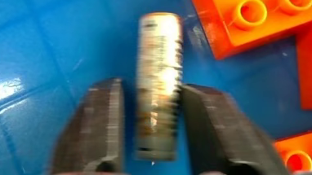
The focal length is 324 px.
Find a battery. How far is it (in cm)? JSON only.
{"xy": [158, 85], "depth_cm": 10.2}
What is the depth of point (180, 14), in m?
0.12
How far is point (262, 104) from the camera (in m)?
0.12
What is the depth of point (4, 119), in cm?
11.1
